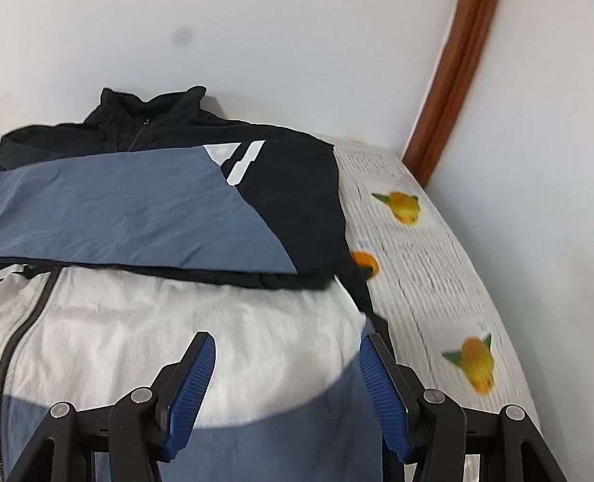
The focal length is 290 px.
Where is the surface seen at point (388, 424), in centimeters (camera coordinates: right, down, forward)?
(2.6, 5.0, 6.8)

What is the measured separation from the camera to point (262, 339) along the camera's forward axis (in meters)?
0.206

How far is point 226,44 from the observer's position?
398 millimetres

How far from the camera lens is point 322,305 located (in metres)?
0.245

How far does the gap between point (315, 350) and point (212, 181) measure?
0.708 feet

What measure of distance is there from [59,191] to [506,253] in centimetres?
62.0

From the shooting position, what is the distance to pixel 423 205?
0.418 m

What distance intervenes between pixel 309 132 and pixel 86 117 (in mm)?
436

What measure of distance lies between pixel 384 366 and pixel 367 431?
118mm

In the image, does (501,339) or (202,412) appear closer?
(202,412)

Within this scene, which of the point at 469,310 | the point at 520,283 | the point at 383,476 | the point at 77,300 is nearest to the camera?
the point at 383,476

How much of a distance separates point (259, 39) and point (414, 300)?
45.0 cm

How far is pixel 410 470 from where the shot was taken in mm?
149

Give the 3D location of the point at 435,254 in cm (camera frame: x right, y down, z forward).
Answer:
(17.2, 1.4, 33.7)

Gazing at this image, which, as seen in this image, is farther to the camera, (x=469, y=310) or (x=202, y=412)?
(x=469, y=310)

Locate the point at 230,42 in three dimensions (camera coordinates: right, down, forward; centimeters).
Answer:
(-10.5, -33.1, 39.8)

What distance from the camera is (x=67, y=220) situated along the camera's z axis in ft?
0.770

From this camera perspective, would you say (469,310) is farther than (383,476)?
Yes

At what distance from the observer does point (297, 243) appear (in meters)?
0.259

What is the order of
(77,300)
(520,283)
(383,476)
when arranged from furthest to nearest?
(520,283) → (77,300) → (383,476)

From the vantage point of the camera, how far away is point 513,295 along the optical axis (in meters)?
0.351

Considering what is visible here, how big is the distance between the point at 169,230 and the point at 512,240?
0.458m

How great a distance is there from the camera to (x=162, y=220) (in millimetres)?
260
